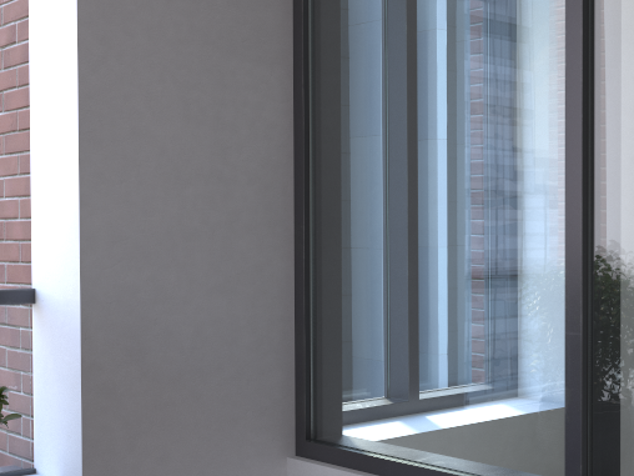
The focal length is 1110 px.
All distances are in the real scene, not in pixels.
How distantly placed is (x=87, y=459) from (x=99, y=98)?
1.10 metres

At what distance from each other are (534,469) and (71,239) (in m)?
1.56

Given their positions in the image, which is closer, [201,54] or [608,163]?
[608,163]

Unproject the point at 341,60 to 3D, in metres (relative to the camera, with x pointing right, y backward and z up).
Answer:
(0.08, -3.73, 0.59)

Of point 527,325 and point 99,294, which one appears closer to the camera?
point 527,325

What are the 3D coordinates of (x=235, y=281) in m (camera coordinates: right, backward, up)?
(-0.27, -3.76, -0.15)

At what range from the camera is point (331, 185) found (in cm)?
378

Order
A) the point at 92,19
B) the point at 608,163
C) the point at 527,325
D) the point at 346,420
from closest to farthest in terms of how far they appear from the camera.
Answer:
the point at 608,163 → the point at 527,325 → the point at 92,19 → the point at 346,420

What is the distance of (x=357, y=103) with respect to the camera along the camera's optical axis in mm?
3666

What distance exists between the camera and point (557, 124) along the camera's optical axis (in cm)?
297

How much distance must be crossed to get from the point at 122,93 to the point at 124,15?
239 mm

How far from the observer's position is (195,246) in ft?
12.1

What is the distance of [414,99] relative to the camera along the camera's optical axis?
3.44 m

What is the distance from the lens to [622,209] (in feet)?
9.16

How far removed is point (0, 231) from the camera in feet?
12.9

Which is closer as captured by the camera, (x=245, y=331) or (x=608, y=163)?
(x=608, y=163)

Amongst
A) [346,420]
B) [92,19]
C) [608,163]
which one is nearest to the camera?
[608,163]

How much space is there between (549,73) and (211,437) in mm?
1647

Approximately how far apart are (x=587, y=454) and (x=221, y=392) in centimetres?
134

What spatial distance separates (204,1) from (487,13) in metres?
1.00

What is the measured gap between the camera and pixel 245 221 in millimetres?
3791

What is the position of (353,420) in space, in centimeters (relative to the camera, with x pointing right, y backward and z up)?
(12, -368, -61)

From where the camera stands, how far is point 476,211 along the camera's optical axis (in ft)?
10.6
